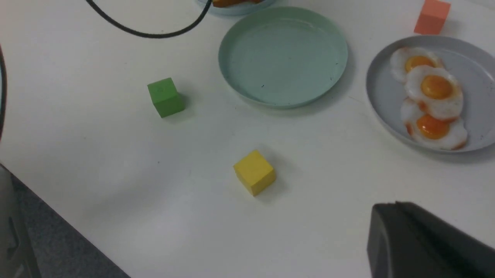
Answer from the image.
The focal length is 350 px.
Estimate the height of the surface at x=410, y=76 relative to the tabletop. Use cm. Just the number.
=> 2
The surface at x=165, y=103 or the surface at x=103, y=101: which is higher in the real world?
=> surface at x=165, y=103
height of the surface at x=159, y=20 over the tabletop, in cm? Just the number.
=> 0
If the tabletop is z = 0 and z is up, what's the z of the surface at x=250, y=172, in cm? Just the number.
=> 3
